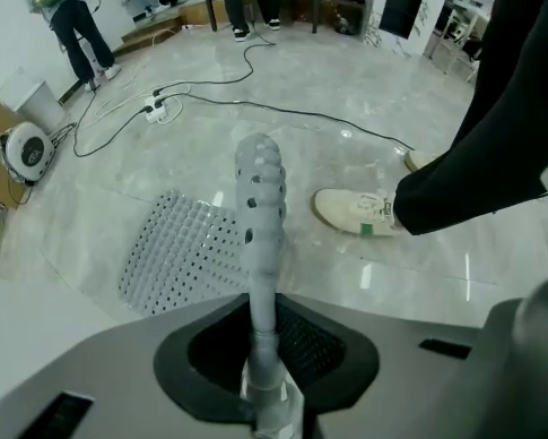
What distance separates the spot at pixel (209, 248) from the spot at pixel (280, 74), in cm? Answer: The distance is about 87.2 centimeters.
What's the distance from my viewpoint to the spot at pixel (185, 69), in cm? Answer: 74.8 centimeters from the camera.
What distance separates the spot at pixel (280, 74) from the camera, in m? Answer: Its depth is about 0.693 meters.
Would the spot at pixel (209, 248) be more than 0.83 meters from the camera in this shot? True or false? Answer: false
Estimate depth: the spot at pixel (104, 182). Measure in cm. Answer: Depth: 48.7 centimeters.
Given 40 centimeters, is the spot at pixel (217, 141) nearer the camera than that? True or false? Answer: false
